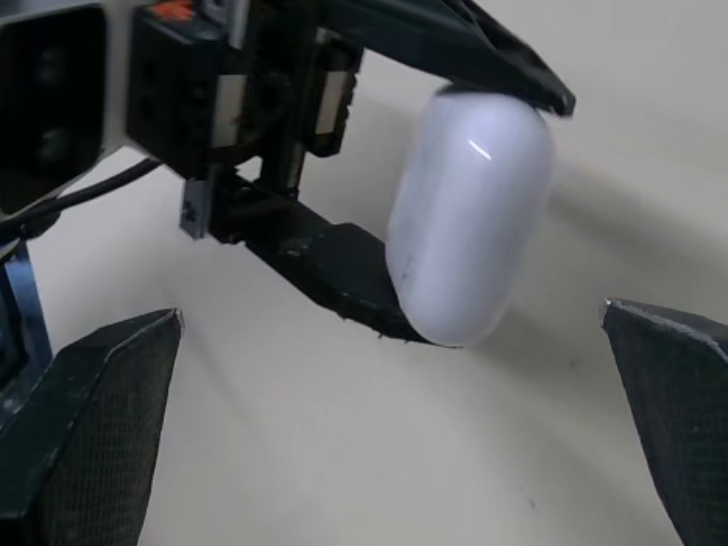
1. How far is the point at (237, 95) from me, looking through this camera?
~5.8 inches.
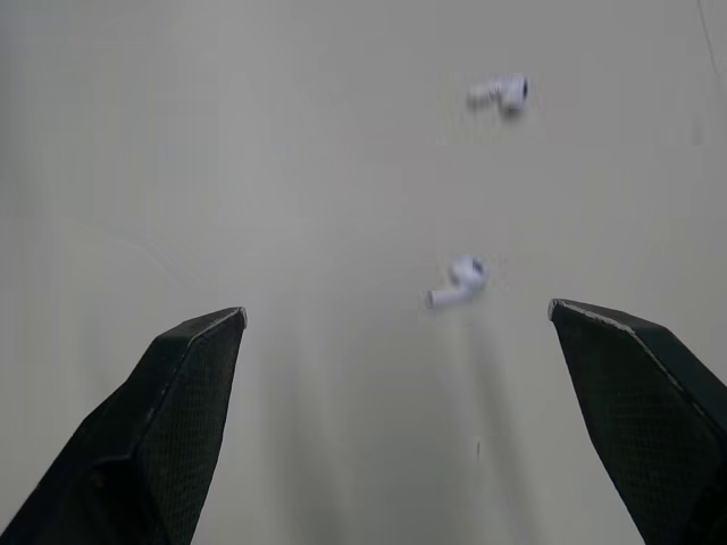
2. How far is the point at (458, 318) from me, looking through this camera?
~8.1 inches.
